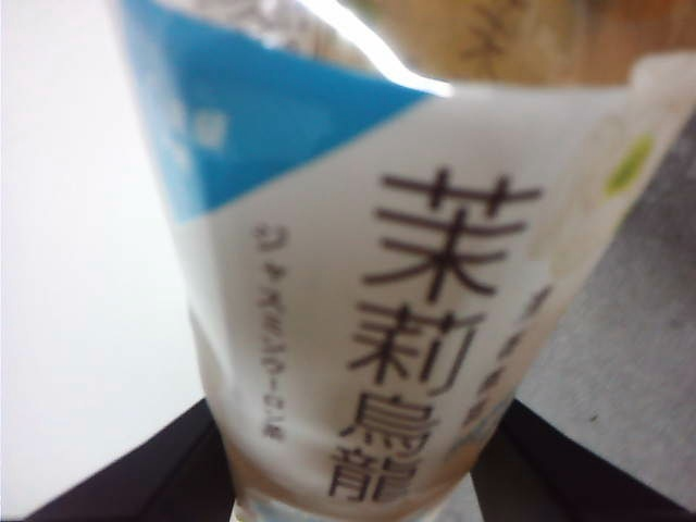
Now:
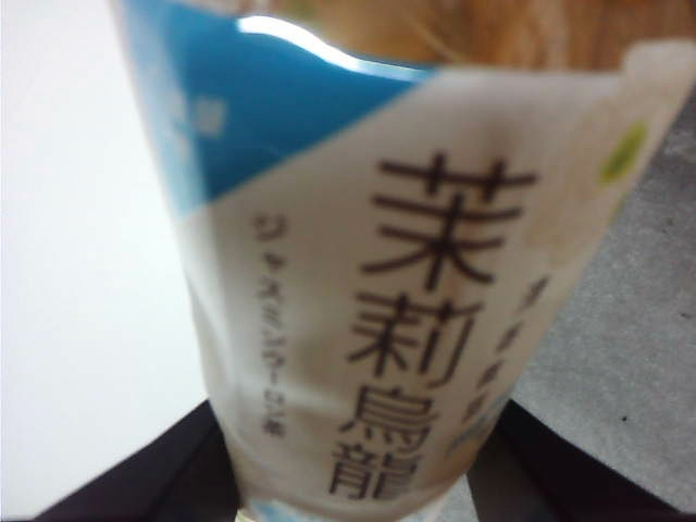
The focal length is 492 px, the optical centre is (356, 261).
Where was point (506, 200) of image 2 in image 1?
moved
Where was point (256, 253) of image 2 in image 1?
moved
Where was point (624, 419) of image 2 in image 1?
[593, 419]
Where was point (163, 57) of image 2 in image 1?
moved
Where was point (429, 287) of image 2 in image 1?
moved
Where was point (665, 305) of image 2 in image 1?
[656, 311]
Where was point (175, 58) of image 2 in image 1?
moved
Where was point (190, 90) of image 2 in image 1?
moved
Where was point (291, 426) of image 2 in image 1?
moved
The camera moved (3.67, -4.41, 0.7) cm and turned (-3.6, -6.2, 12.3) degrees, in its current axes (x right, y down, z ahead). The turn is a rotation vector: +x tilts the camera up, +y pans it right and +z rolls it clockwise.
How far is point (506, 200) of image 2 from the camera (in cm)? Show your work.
In image 1: it moved, so can't triangulate
Estimated depth ≈ 5.0 cm
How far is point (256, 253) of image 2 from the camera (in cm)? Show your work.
In image 1: it moved, so can't triangulate
Estimated depth ≈ 4.6 cm
